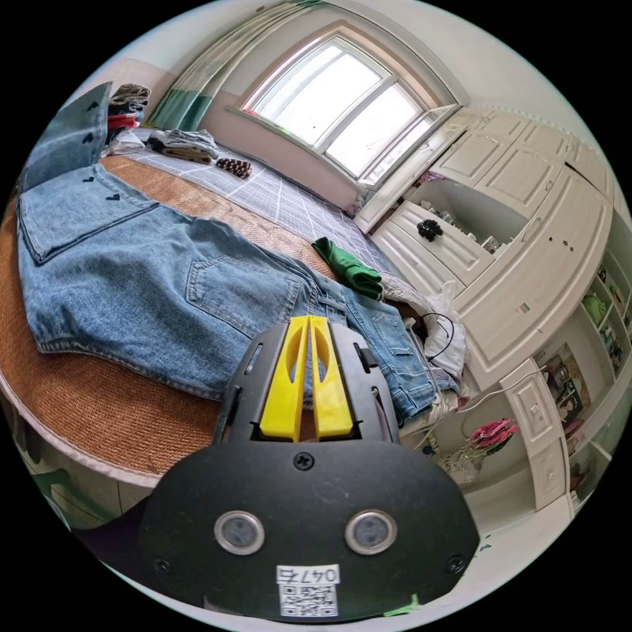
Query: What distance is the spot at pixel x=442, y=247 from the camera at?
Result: Its depth is about 1.274 meters.
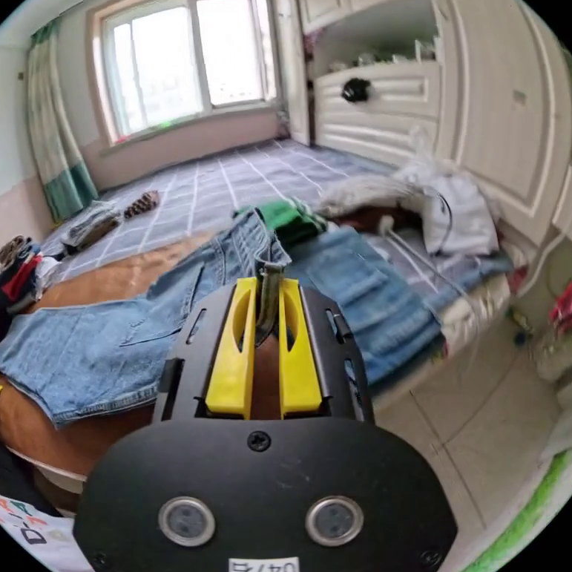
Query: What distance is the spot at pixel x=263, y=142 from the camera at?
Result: Its depth is about 2.157 meters.
